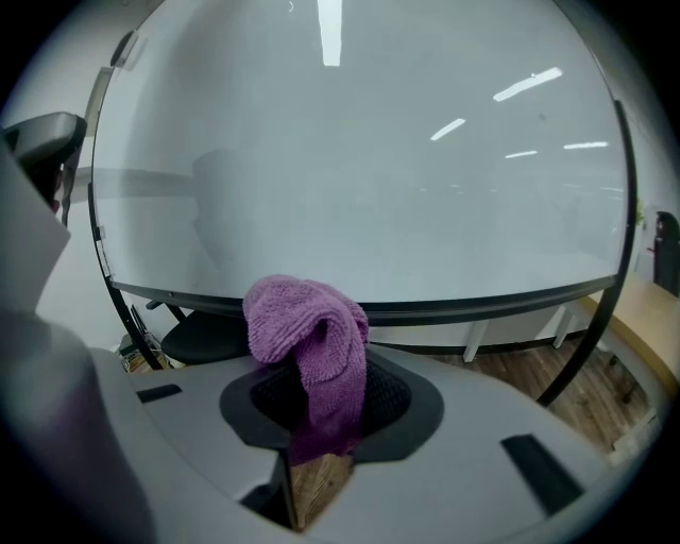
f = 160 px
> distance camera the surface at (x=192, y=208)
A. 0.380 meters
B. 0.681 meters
A. 0.380 meters
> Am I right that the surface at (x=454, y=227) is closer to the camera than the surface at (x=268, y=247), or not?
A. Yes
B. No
A. Yes
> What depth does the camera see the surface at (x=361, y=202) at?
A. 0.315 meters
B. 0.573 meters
A. 0.315 meters
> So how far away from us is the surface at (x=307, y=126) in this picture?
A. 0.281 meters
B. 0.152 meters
A. 0.281 meters
